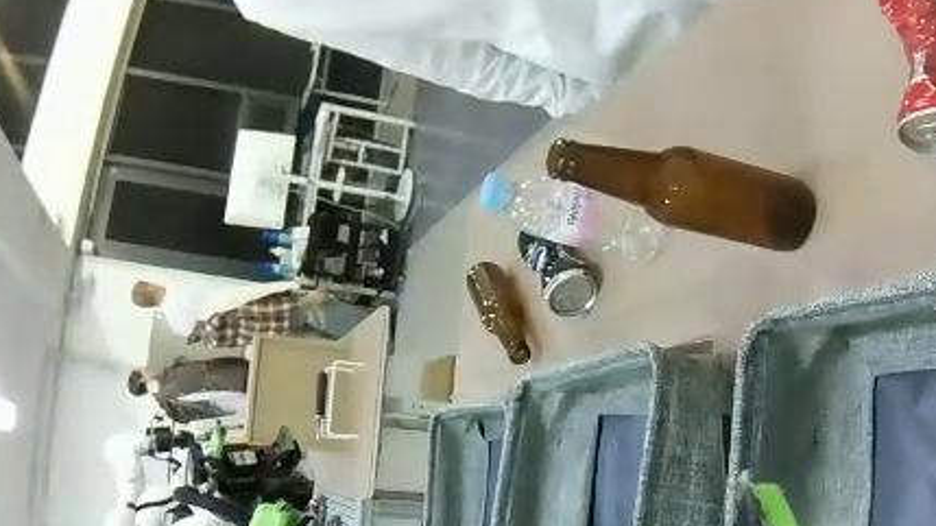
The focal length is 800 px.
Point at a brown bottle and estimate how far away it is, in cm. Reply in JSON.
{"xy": [688, 188], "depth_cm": 48.8}
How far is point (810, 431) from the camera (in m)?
0.46
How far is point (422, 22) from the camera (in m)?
0.86
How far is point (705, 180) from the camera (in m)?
0.49
